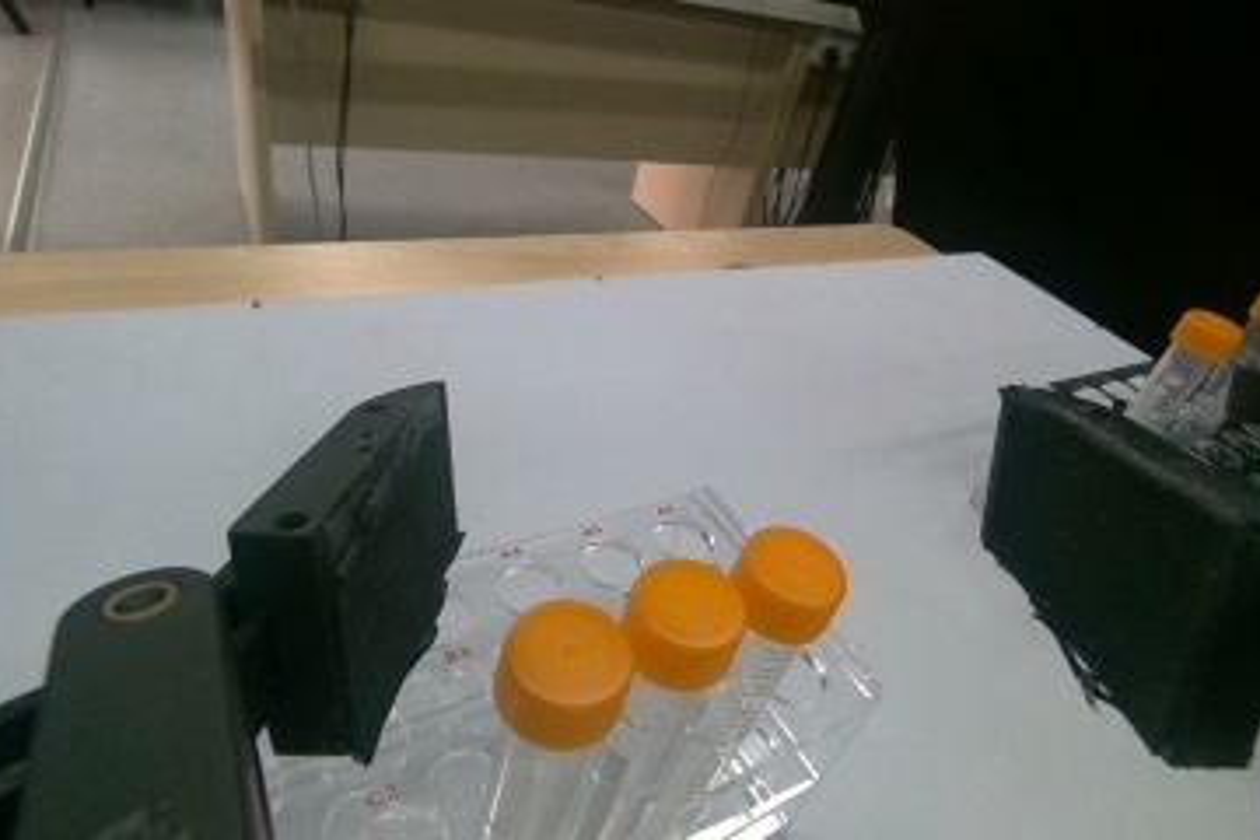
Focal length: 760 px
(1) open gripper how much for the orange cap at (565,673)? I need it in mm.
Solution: approximately 19 millimeters
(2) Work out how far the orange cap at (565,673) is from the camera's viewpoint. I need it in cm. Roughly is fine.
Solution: approximately 11 centimeters
